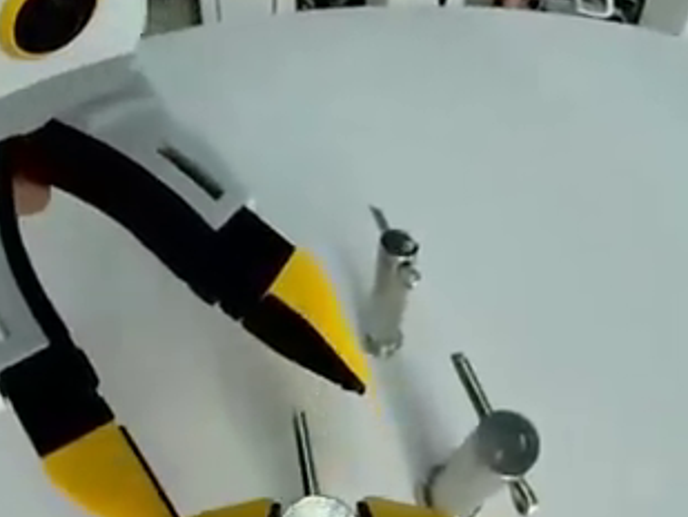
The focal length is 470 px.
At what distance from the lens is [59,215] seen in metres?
0.253

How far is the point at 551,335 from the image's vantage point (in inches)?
8.30

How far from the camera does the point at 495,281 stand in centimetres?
23.1

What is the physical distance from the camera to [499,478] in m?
0.107

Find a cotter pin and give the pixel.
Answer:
[306, 446]

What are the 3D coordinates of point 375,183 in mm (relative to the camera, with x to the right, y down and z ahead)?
(19, -44, 276)

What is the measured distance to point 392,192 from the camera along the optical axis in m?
0.271

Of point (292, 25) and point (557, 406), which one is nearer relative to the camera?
point (557, 406)

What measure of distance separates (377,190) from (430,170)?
0.041 meters

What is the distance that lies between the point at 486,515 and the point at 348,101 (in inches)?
11.31

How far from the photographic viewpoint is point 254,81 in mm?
359

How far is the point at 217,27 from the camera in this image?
0.448 m

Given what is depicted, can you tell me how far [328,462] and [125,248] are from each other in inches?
6.14

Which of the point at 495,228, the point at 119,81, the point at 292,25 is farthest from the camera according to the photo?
the point at 292,25

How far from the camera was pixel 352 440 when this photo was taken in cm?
17.4

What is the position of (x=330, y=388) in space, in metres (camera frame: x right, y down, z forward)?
(-0.005, 0.054, 0.189)

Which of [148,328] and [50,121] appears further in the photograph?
[148,328]

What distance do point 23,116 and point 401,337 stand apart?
0.166 m
